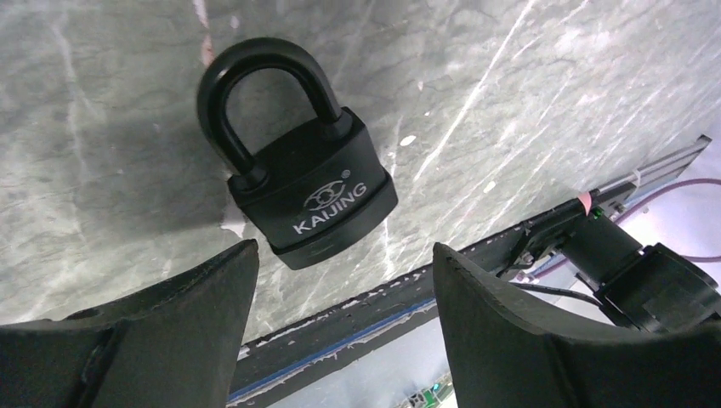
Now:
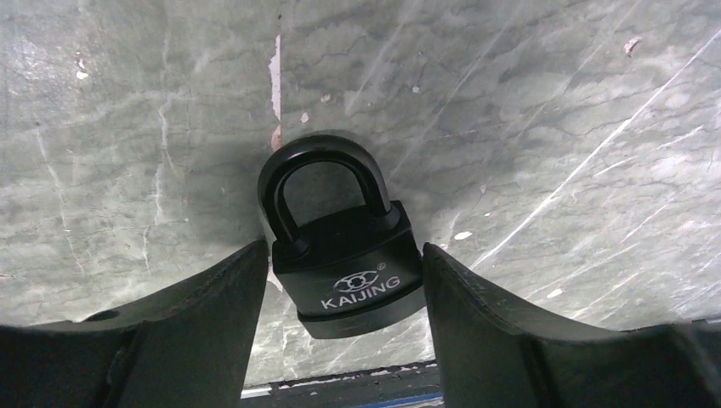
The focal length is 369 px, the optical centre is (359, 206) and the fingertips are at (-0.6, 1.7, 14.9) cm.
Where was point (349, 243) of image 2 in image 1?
[309, 158]
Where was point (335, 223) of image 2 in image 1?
[288, 144]
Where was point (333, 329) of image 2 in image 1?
[307, 256]
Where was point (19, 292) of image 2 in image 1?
out of view
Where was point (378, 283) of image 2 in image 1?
[346, 193]
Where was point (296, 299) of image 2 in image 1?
[268, 232]
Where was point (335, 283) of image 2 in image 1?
[304, 202]
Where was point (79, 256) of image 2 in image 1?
out of view
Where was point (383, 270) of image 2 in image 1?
[348, 178]
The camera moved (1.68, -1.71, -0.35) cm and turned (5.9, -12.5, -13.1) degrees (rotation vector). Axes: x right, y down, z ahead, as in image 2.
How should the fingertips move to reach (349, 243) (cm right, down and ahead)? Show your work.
Match in image 1: (309, 158)
Lens distortion: small
Corrected for the turn = (309, 158) rotated by (-5.9, 12.5, 13.1) degrees = (397, 195)
Parallax in x = 397 - 349 = 48 px
Pixels from centre = 397 - 359 = 38 px
Depth = (focal length * move right - pixels from centre * move ahead) / parallax = (369 * 1.68 - 38 * (-0.35)) / 48 = (619.92 - (-13.3)) / 48 = 633.22 / 48 = 13.2 cm
Right of the camera = (x - centre x) * depth / focal length = (349 - 359) * 13.2 / 369 = -0.4 cm
Down from the camera = (y - centre y) * depth / focal length = (243 - 206) * 13.2 / 369 = 1.3 cm
From the fingertips = (right, down, depth) - fingertips = (-0.4, 1.3, 13.2) - (-0.6, 1.7, 14.9) = (0.2, -0.4, -1.7) cm
Is that point where the fingertips would close? maybe
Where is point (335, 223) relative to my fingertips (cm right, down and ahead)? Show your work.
Match in image 1: (288, 144)
Lens distortion: small
Corrected for the turn = (288, 144) rotated by (-5.9, 12.5, 13.1) degrees = (380, 178)
Parallax in x = 380 - 335 = 45 px
Pixels from centre = 380 - 359 = 21 px
Depth = (focal length * move right - pixels from centre * move ahead) / parallax = (369 * 1.68 - 21 * (-0.35)) / 45 = (619.92 - (-7.35)) / 45 = 627.27 / 45 = 13.9 cm
Right of the camera = (x - centre x) * depth / focal length = (335 - 359) * 13.9 / 369 = -0.9 cm
Down from the camera = (y - centre y) * depth / focal length = (223 - 206) * 13.9 / 369 = 0.6 cm
From the fingertips = (right, down, depth) - fingertips = (-0.9, 0.6, 13.9) - (-0.6, 1.7, 14.9) = (-0.3, -1.1, -1.0) cm
Is that point where the fingertips would close? maybe
